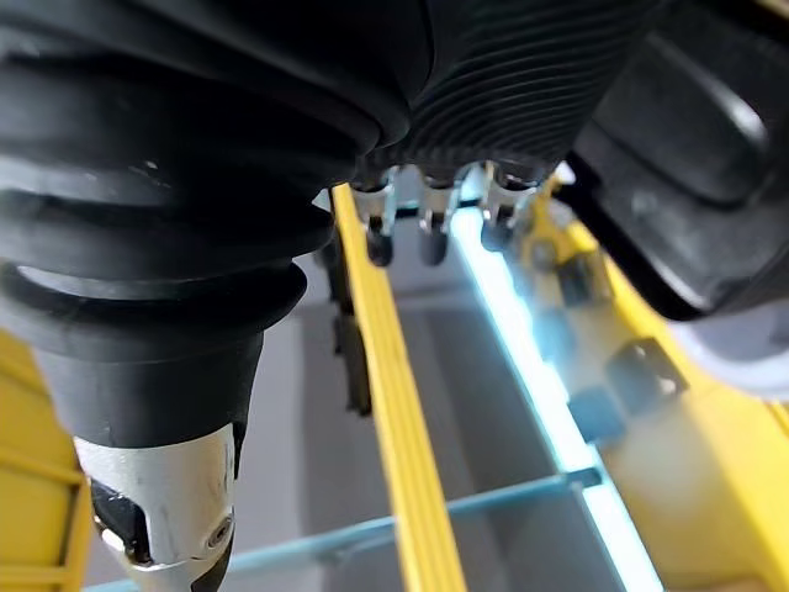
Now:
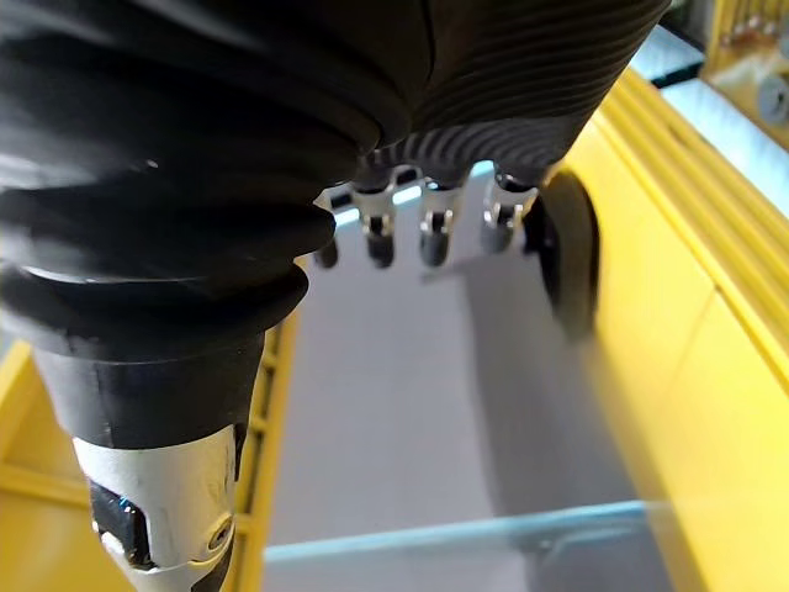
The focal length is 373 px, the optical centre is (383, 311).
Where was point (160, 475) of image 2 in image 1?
on the gripper
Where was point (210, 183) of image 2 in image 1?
on the gripper
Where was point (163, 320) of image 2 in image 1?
on the gripper
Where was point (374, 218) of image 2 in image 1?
on the gripper
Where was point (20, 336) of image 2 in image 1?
on the gripper
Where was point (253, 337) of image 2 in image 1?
on the gripper
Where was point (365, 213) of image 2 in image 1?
on the gripper
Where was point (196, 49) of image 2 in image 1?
on the gripper
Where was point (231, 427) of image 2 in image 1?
on the gripper
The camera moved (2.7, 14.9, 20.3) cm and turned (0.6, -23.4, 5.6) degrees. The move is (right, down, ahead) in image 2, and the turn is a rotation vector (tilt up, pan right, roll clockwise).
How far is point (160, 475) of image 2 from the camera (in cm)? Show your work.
In image 1: it moves with the camera, so can't triangulate
Depth by eye ≈ 6.5 cm
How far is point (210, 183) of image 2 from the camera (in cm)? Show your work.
In image 1: it moves with the camera, so can't triangulate
Depth by eye ≈ 4.8 cm
